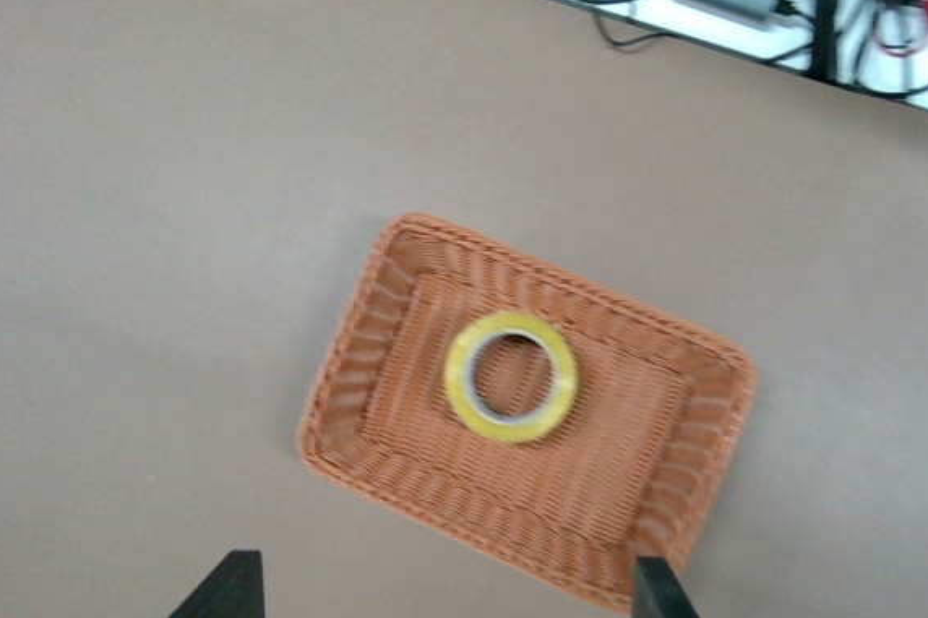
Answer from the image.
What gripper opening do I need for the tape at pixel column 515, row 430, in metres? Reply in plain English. The tape at pixel column 515, row 430 measures 0.118 m across.
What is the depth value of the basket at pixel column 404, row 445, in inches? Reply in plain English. The distance from the camera to the basket at pixel column 404, row 445 is 23.6 in.
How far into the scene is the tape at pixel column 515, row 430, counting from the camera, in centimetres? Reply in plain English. The tape at pixel column 515, row 430 sits 56.1 cm from the camera.
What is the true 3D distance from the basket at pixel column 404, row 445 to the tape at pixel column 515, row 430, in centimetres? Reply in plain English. The basket at pixel column 404, row 445 and the tape at pixel column 515, row 430 sit about 11.2 cm from each other.
